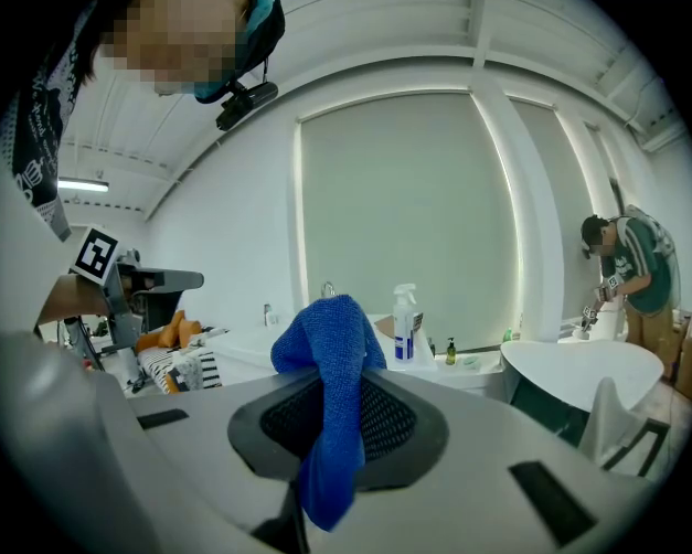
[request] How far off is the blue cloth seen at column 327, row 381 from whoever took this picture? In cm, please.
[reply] Looks like 8.0 centimeters.
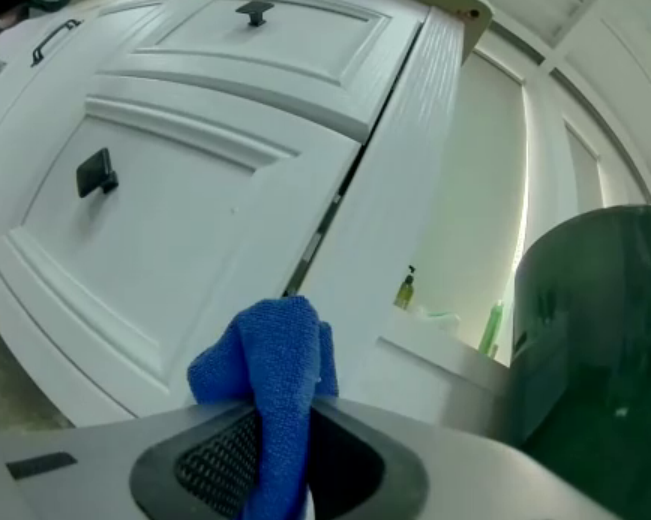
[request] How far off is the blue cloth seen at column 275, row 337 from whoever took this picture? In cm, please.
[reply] Looks like 8.8 centimeters.
